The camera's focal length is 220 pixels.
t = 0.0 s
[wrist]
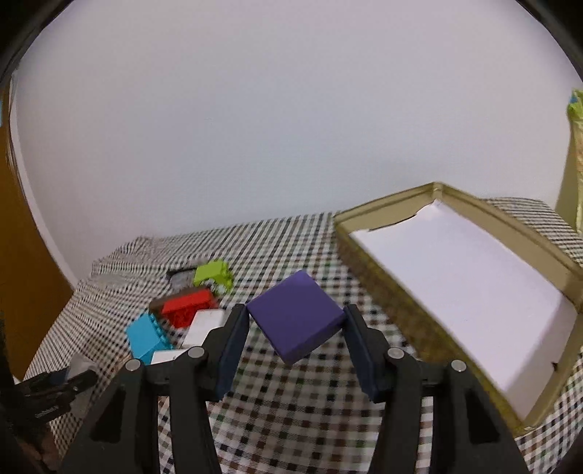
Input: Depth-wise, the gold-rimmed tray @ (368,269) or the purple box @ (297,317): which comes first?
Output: I'd say the purple box.
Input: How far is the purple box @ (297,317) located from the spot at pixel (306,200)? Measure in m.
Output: roughly 0.304 m
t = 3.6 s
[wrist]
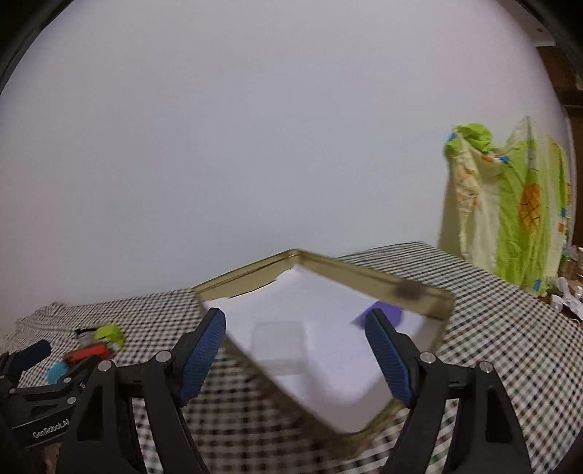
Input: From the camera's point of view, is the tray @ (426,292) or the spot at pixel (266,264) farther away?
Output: The spot at pixel (266,264) sits farther back.
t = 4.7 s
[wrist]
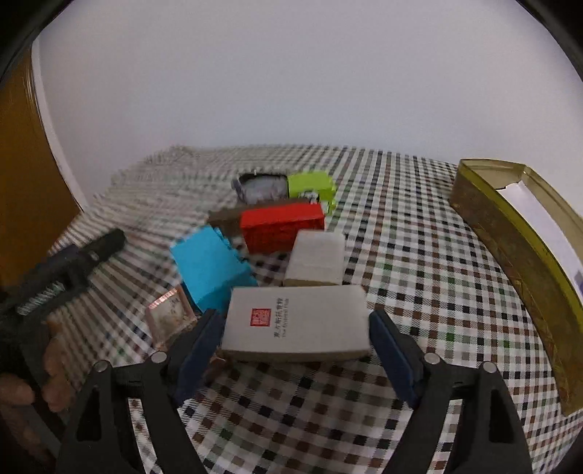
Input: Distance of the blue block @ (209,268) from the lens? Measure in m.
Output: The camera is 0.136 m from the blue block @ (209,268).
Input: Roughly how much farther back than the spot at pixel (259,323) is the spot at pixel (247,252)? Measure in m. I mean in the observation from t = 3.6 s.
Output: Just about 0.152 m.
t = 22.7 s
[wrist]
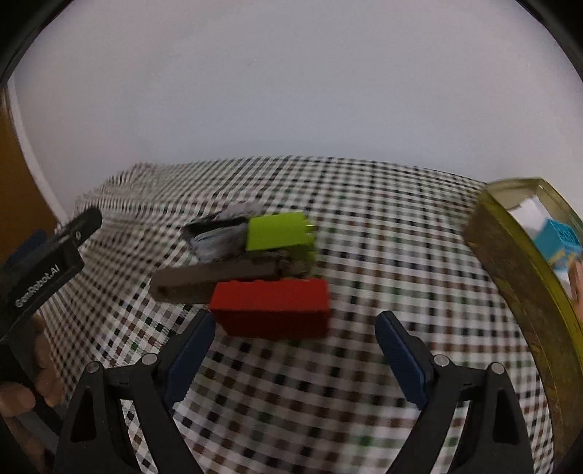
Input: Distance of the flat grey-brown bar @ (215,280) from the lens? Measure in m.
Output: Somewhere near 0.126 m.
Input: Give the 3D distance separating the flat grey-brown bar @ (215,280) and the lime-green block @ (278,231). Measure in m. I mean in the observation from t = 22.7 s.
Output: My estimate is 0.049 m.
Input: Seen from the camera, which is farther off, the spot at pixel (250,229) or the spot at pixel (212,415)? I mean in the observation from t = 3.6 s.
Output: The spot at pixel (250,229), it's more distant.
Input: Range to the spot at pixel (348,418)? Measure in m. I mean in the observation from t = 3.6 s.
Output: The camera is 0.138 m from the spot at pixel (348,418).
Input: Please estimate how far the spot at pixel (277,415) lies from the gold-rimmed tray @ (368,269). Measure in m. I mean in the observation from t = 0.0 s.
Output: Approximately 0.145 m.
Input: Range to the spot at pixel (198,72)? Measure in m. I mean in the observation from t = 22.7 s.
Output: Somewhere near 0.220 m.
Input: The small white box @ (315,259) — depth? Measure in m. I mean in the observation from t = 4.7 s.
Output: It's roughly 0.144 m from the lens.
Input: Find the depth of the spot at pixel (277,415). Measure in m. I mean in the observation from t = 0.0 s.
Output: It's roughly 0.134 m from the lens.
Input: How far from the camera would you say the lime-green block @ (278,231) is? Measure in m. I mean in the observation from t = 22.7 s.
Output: 0.140 m, roughly.
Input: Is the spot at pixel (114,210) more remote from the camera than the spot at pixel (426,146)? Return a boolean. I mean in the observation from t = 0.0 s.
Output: True
